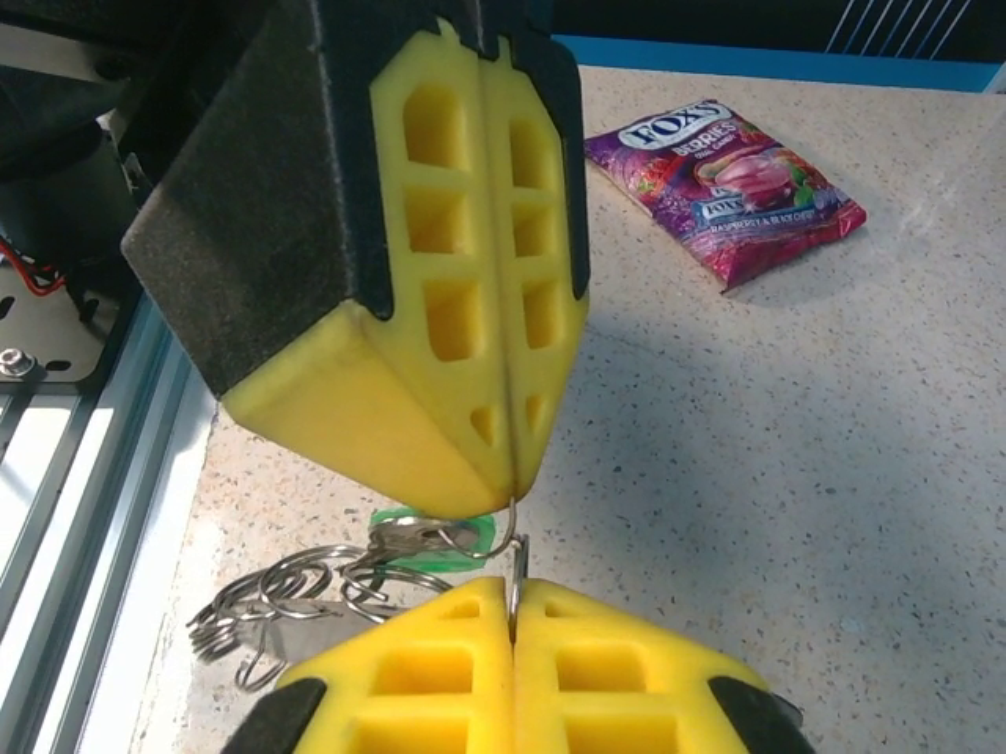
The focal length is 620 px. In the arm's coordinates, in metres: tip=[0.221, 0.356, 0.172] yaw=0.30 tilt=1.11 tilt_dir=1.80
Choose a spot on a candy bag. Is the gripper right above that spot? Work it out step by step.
Candy bag: at (734, 195)
Spot straight below the gripper: (459, 746)
Error right in the picture ≈ 0.156 m
Error up in the picture ≈ 0.292 m
Picture right, in the arm's axes = (cos(yaw), sin(yaw)) = (cos(0.30), sin(0.30)) = (0.955, 0.296)
Picture up, in the arm's axes = (-sin(yaw), cos(yaw)) = (-0.296, 0.955)
Move = error right × picture right + error up × picture up = 0.156 × (0.955, 0.296) + 0.292 × (-0.296, 0.955) = (0.063, 0.325) m
Goal = tip + move = (0.221, 0.356) + (0.063, 0.325) = (0.284, 0.681) m
Length of the move = √(0.063² + 0.325²) = 0.331 m
Lined up (within 0.02 m)? 0.331 ≥ 0.02, so no
